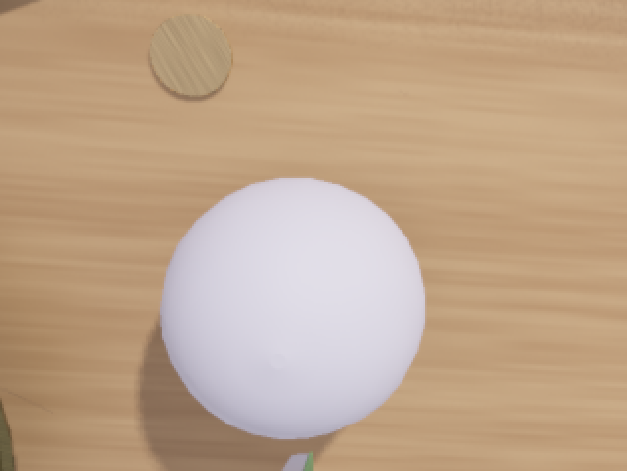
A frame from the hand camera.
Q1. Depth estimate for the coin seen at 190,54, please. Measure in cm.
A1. Somewhere near 21cm.

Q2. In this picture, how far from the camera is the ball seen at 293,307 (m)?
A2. About 0.16m.

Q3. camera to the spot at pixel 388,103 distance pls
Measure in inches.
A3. 8in from the camera.

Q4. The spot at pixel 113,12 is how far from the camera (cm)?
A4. 21cm, roughly.

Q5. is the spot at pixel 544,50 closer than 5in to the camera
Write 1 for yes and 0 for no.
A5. 0

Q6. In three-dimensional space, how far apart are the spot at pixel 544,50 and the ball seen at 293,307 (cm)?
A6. That's roughly 11cm.

